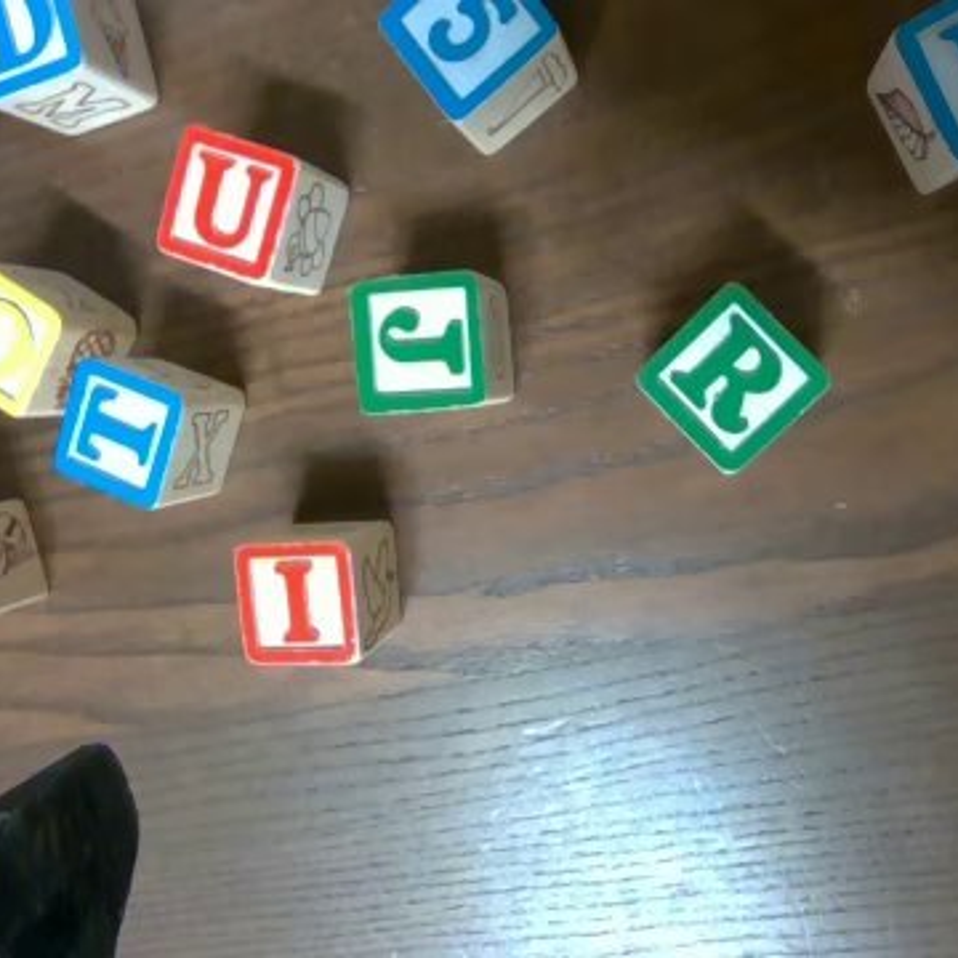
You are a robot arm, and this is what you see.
If the robot's leftward approach in the camera view was meant to end in line with the wooden cube at 320,576, which error did it make, stopped short or overshot?
A. overshot
B. stopped short
=> B. stopped short
In which direction, leftward or rightward from the camera, would a sideways sweep of the wooden cube at 320,576 bring it into contact with the block at 735,381?
A. leftward
B. rightward
=> B. rightward
Which half of a mirrored copy of this photo contains the yellow-topped cube at 30,320, left or right?
A. right
B. left
=> A. right
